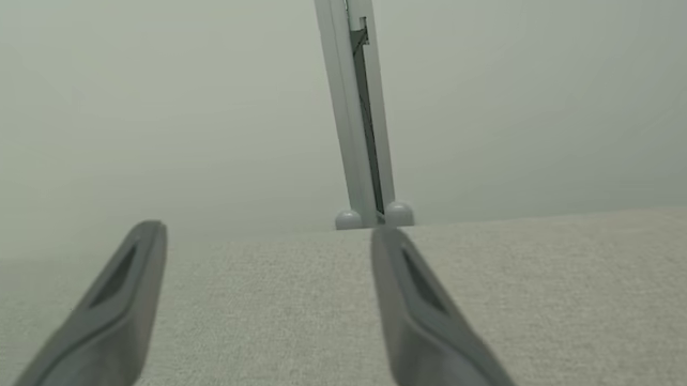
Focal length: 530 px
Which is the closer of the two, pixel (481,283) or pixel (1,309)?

Pixel (481,283).

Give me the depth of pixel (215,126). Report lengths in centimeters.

73.2 cm.

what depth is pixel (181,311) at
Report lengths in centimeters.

36.2 cm.

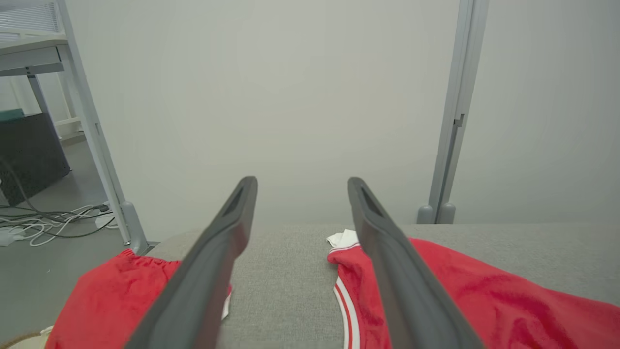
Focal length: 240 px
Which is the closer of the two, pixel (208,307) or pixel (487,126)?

Pixel (208,307).

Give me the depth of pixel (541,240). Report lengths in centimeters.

35.3 cm.

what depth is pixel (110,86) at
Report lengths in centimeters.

64.3 cm.

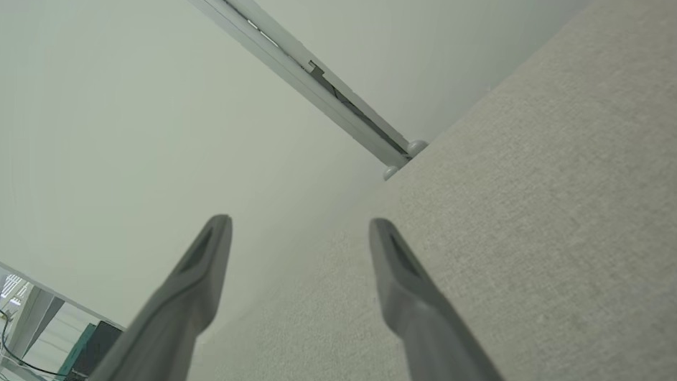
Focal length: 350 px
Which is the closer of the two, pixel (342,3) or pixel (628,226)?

Pixel (628,226).

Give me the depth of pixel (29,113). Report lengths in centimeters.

67.7 cm.

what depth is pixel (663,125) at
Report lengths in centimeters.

21.2 cm.

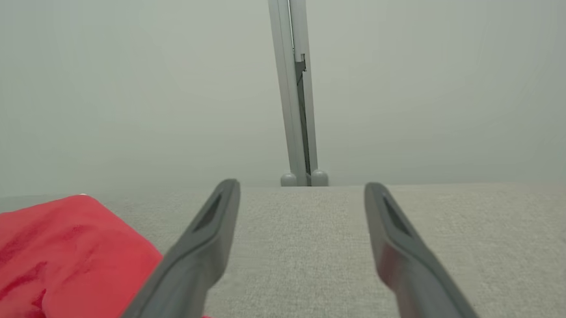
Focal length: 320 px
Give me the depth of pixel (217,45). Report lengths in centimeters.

65.1 cm.

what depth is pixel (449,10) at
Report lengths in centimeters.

54.8 cm.

